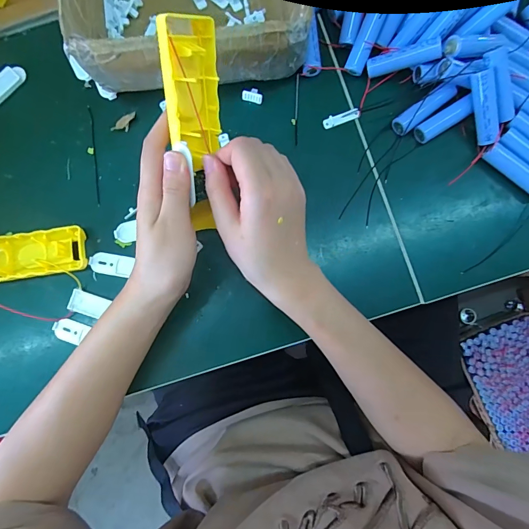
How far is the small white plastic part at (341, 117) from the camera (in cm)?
35.2
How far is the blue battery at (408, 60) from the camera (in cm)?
34.0
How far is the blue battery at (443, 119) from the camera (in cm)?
34.2
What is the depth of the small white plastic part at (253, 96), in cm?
35.6
